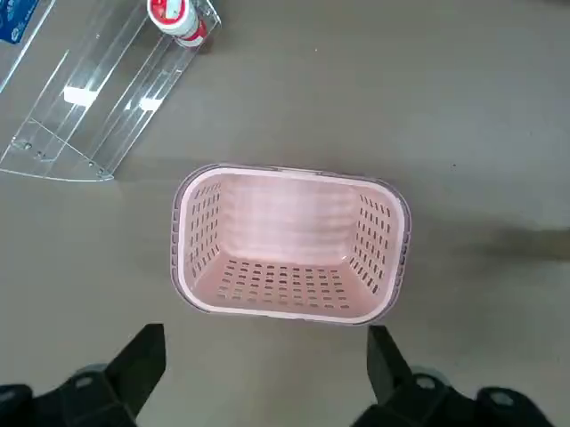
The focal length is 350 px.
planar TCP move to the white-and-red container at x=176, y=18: 13.4 cm to the left and 26.4 cm up
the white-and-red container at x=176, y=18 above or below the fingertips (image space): above
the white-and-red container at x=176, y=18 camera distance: 42.8 cm
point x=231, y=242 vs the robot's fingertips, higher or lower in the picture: higher
